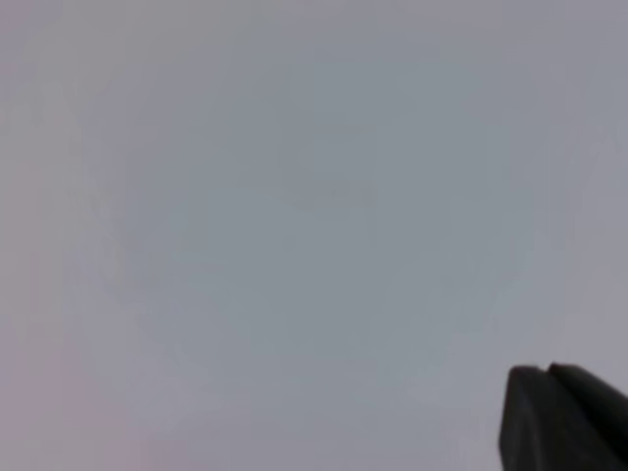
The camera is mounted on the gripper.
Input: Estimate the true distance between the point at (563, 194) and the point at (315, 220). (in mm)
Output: Approximately 179 mm.
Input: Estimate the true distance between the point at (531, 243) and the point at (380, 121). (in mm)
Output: Approximately 143 mm.
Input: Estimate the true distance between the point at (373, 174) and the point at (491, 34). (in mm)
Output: Approximately 121 mm.
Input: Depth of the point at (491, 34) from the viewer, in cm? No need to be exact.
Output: Approximately 41 cm.
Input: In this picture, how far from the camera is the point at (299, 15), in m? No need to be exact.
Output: Depth: 0.40 m.
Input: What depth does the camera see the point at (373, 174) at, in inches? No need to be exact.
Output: That's 17 in.
